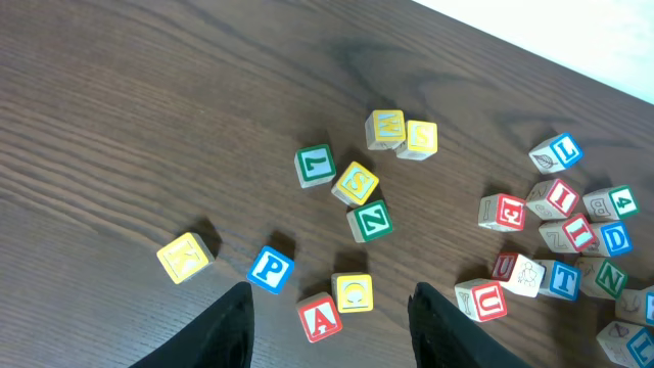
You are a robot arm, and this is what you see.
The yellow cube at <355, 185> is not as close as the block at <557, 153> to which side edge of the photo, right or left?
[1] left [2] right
[2] right
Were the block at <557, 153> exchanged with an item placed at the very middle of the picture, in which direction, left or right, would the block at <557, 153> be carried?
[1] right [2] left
[2] left
